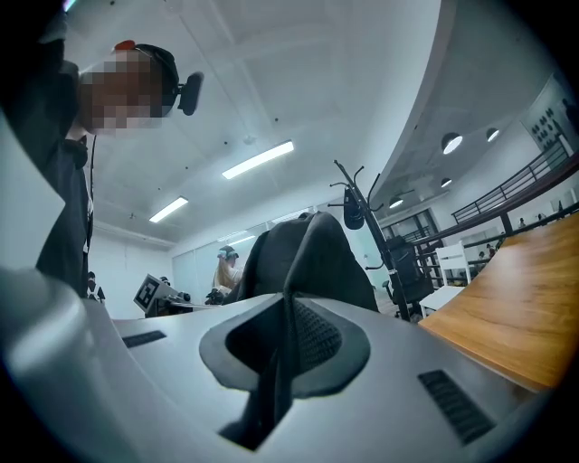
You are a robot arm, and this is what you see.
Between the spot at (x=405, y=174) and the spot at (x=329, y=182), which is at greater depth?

The spot at (x=405, y=174) is the more distant one.

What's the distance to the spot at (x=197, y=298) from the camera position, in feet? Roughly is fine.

Around 10ft.

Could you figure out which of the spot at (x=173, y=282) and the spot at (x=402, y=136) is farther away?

The spot at (x=173, y=282) is the more distant one.

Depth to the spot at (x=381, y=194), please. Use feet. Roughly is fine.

14ft or so.

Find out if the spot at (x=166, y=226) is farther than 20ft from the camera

Nope

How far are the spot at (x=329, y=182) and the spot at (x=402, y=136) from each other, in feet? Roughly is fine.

I get 6ft.

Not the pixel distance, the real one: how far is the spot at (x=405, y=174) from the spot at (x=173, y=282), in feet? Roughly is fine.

It's about 27ft.

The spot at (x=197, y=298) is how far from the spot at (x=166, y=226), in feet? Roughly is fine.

8ft

